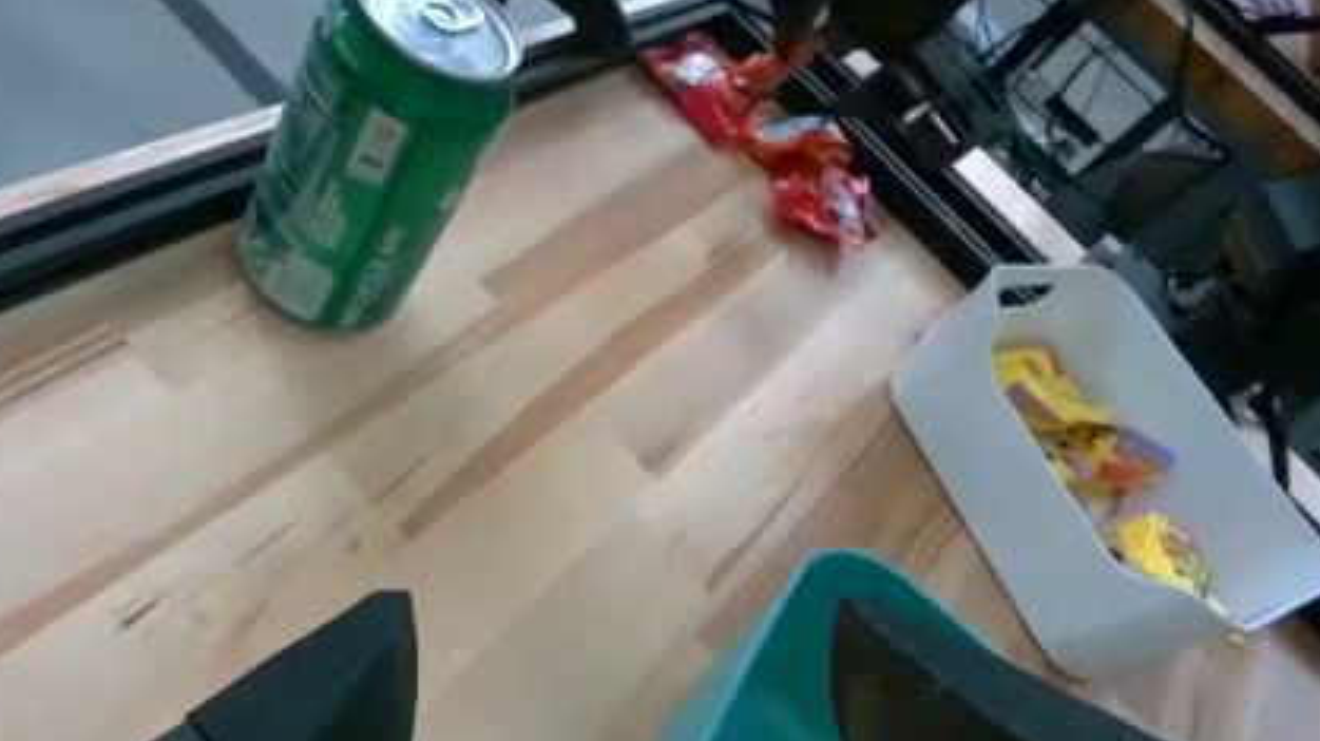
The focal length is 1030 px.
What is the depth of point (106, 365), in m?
0.334
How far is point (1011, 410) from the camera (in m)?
0.477
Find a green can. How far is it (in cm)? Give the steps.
Location: (397, 106)
Edges: (283, 109), (466, 180)
Apparent size = √((466 − 283)² + (180 − 109)²) = 196 px
Real size ≈ 6.2 cm
Depth = focal length × real size / apparent size = 1030 × 6.2 / 196 = 32.6 cm
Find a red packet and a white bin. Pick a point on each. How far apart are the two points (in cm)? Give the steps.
Red packet: pixel (685, 64), depth ≈ 60.5 cm
White bin: pixel (1115, 619), depth ≈ 44.9 cm
Difference in the image plane ≈ 34.8 cm
Depth difference = 60.5 − 44.9 = 15.6 cm
Total distance = √(difference in the image plane² + depth difference²) = √(34.8² + 15.6²) = 38.1 cm
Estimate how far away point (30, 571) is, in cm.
28.9
